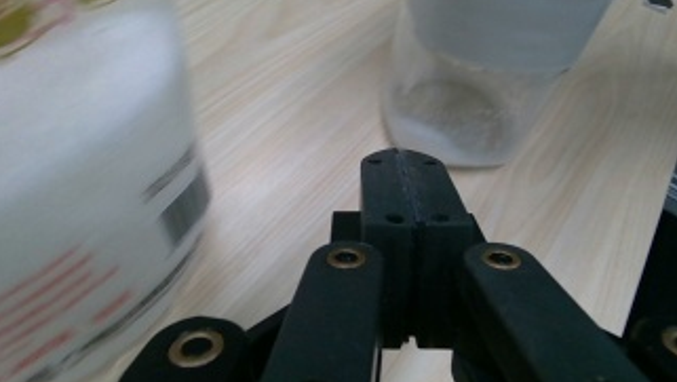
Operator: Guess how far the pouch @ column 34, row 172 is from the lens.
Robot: 9.7cm
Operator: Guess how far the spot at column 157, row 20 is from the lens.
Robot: 11.3cm
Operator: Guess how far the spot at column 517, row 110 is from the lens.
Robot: 21.1cm
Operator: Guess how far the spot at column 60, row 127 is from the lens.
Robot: 9.8cm
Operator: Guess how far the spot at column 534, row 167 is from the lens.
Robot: 24.4cm
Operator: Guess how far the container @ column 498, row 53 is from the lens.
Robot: 18.0cm
